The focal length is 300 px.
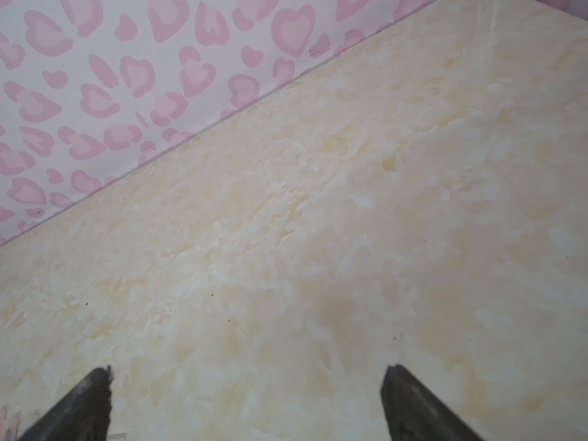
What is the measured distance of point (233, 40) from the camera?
0.48 meters

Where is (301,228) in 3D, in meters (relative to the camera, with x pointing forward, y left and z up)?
(0.352, -0.006, -0.008)

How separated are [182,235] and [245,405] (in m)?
0.22

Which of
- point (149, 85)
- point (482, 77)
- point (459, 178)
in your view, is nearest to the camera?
point (459, 178)

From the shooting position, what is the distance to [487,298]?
263 mm

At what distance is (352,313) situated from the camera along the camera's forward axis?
0.29 metres

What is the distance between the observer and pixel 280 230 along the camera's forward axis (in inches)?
14.14

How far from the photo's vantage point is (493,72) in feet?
1.25

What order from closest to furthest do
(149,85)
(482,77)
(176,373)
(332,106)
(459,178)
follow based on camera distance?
(176,373)
(459,178)
(482,77)
(332,106)
(149,85)

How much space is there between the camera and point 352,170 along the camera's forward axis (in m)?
0.37

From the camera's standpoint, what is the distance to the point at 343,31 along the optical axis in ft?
1.72

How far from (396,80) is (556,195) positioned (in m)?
0.22

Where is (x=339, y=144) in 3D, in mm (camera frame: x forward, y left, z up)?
(403, -55, 92)

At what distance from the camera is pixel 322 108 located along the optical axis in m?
0.45

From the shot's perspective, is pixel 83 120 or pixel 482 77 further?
pixel 83 120

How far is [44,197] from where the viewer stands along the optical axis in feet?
1.88

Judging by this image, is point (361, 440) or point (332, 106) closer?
point (361, 440)

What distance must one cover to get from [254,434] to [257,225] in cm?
20.0

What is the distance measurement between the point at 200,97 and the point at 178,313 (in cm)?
36.4

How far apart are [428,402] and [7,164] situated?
2.426ft

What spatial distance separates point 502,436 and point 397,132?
0.28 meters

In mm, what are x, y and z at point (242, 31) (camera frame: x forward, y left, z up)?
(474, 86, 286)

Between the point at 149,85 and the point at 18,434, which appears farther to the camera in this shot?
the point at 149,85
